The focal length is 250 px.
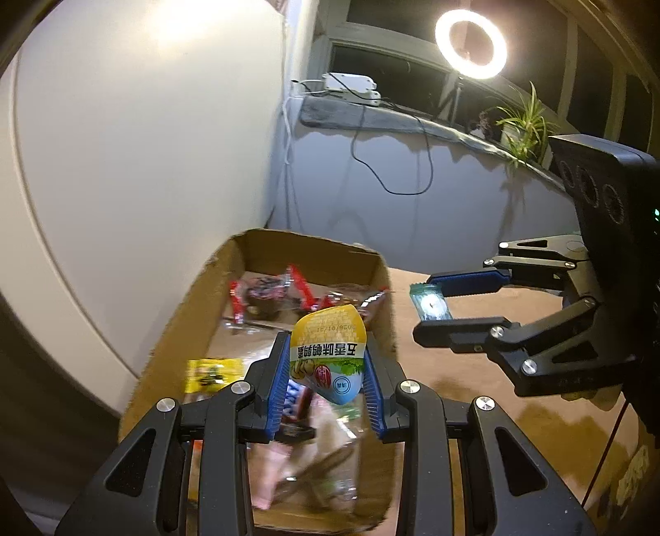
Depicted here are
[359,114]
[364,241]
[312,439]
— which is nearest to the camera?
[312,439]

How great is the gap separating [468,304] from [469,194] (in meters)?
0.49

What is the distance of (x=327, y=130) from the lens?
22.43 inches

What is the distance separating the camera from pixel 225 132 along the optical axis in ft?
0.93

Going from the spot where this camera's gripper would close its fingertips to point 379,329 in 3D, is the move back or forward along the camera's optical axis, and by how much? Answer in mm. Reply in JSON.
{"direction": "forward", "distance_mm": 93}

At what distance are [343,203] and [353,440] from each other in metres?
0.65

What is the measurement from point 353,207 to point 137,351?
2.147ft

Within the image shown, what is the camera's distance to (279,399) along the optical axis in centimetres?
8.4

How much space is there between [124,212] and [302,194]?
595 mm

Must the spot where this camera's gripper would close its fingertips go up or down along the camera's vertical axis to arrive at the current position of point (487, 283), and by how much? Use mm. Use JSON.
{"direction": "up", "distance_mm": 29}

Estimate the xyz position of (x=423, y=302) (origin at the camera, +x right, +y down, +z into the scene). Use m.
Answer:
(0.064, 0.018, 0.156)

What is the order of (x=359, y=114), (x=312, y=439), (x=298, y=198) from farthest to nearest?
(x=298, y=198) → (x=359, y=114) → (x=312, y=439)

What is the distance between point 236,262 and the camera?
280 mm

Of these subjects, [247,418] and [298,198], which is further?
[298,198]

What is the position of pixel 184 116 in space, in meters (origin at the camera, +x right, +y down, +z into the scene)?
(-0.135, -0.150, 0.178)

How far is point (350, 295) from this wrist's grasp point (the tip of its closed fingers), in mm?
101

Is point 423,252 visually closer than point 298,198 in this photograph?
No

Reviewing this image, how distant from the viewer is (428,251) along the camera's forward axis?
794 millimetres

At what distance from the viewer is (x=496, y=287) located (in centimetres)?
14.4

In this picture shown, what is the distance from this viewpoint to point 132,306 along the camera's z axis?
0.16m

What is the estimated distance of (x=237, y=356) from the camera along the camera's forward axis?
219 mm

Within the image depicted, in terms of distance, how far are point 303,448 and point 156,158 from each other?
0.25 meters

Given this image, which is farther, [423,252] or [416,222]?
[423,252]

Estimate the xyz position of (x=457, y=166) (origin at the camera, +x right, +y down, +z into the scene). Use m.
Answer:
(0.371, -0.306, 0.596)

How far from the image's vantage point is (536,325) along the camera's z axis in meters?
0.09

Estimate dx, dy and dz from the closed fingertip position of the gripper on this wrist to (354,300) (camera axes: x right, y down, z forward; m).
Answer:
(0.026, -0.012, 0.092)

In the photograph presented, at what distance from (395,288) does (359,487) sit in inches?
9.50
